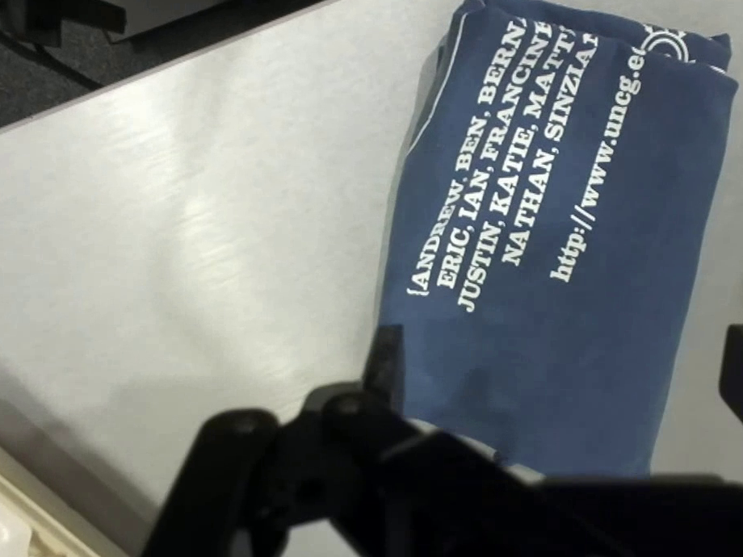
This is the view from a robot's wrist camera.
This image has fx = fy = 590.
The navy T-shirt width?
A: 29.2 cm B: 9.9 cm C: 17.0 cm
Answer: C
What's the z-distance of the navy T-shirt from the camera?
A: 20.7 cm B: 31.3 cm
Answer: B
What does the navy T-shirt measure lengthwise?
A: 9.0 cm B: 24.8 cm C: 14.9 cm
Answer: B
